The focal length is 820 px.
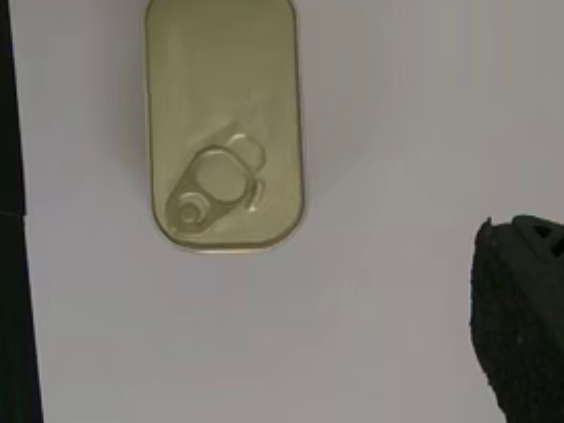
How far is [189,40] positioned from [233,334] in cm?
11.9

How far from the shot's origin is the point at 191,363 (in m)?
0.328

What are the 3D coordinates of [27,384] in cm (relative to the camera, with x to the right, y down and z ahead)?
(-10.0, 6.8, 31.8)

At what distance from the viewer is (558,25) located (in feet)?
1.188

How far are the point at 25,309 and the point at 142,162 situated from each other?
0.074 metres

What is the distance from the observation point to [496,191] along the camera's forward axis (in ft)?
1.155

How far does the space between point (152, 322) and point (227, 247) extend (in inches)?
2.35

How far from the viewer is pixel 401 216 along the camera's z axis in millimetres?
345

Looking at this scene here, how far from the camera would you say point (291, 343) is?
0.334 m

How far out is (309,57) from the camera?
344mm

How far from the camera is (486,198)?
35.1cm

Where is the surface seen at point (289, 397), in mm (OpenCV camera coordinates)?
(3, 75, 333)

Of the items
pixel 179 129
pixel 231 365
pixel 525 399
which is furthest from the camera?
pixel 231 365

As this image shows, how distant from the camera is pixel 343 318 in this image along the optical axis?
33.8 cm

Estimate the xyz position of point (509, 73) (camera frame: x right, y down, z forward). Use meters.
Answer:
(0.099, -0.060, 0.357)

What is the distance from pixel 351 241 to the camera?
341 mm

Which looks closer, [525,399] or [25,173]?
[525,399]

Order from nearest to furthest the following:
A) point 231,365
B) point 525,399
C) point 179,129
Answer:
point 525,399
point 179,129
point 231,365

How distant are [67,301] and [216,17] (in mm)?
126

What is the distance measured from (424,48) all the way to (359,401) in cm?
15.1

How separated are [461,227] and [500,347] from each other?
0.807 ft
